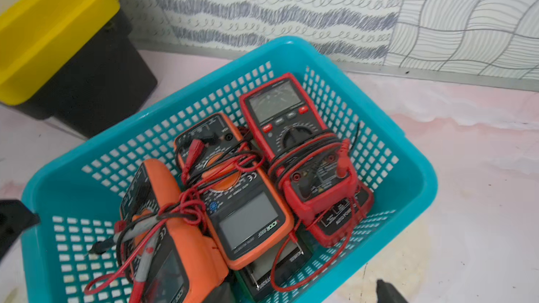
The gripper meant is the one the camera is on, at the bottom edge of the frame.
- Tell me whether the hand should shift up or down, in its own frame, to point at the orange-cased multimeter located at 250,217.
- Down
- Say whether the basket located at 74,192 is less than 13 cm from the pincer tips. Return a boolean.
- False
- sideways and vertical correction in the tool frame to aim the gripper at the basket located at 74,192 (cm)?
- Left 25.5 cm; down 6.5 cm
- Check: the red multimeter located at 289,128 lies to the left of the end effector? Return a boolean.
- True
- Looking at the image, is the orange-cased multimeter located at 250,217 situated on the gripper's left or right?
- Left
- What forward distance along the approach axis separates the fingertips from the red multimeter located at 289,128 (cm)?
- Around 19.9 cm
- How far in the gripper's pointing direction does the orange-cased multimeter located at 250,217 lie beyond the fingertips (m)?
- Around 0.140 m
